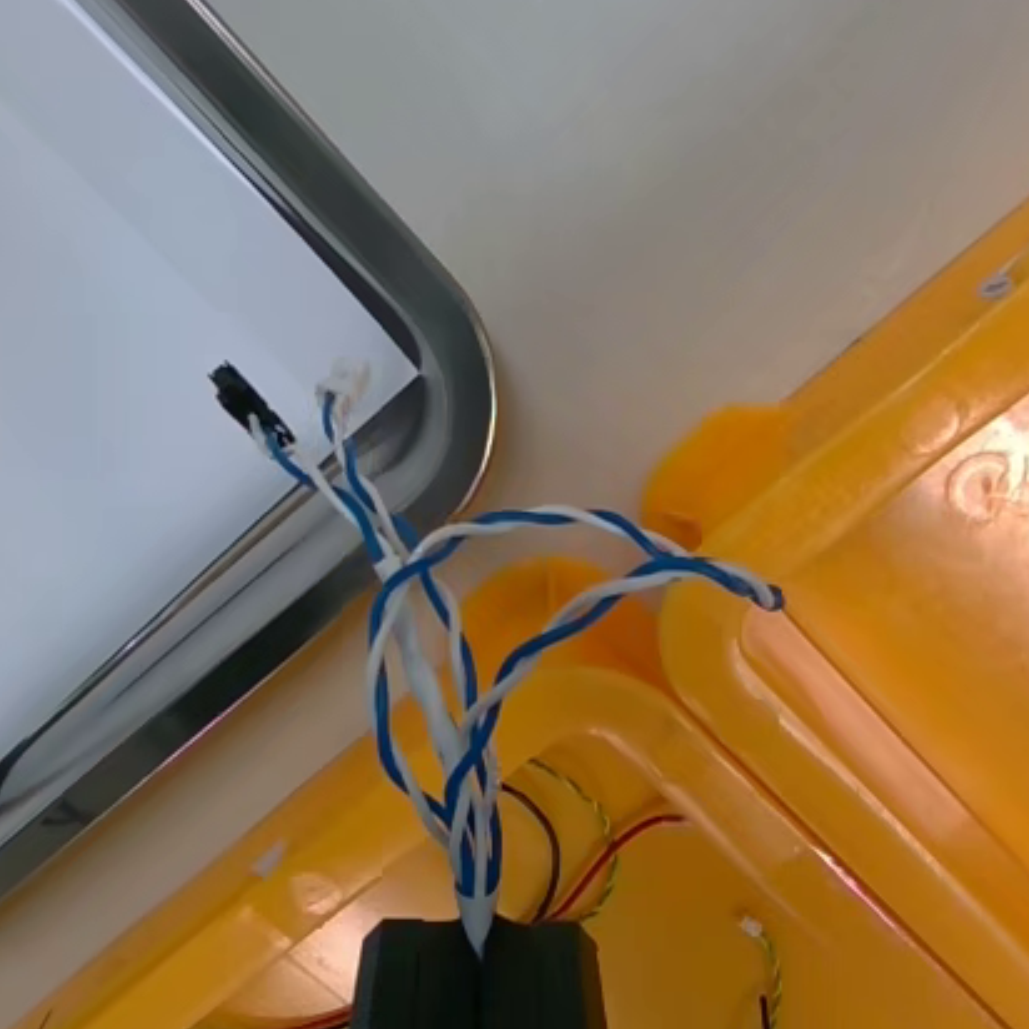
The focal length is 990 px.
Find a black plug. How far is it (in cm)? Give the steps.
Location: (233, 390)
Opposite edges: (215, 372), (282, 446)
Span in pixels = sqrt((282 - 215)**2 + (446 - 372)**2) = 100 px
Actual span ~ 2.3 cm
Depth = focal length * actual span / span in pixels = 990 * 2.3 / 100 = 22.8 cm
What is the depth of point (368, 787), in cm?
19.1
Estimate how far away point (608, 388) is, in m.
0.23
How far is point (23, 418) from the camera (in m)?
0.23
